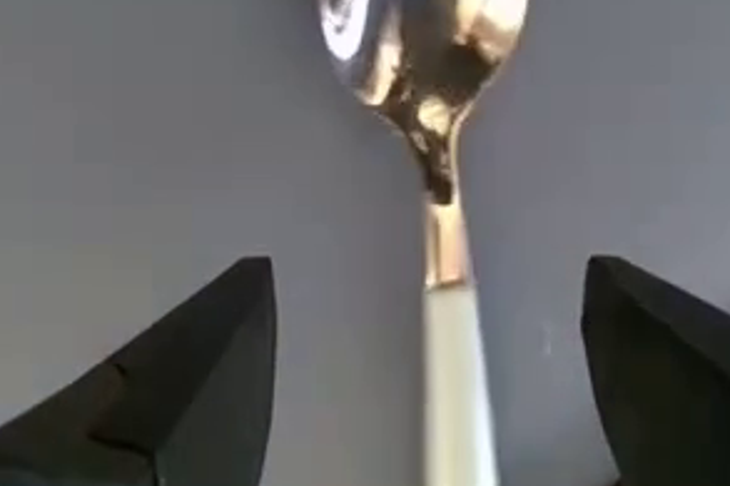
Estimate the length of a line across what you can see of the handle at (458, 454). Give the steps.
Physical size: about 1.3 cm
Opposite edges: (427, 457), (494, 451)
Apparent size = sqrt((494 - 427)^2 + (457 - 451)^2) = 67 px
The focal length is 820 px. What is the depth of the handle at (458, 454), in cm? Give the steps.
Depth = focal length * physical size / apparent size = 820 * 1.3 / 67 = 15.9 cm
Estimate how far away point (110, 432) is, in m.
0.06
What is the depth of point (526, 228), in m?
0.15
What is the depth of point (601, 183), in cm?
15.2
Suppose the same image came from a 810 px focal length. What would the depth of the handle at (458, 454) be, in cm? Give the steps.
Depth = focal length * physical size / apparent size = 810 * 1.3 / 67 = 15.7 cm
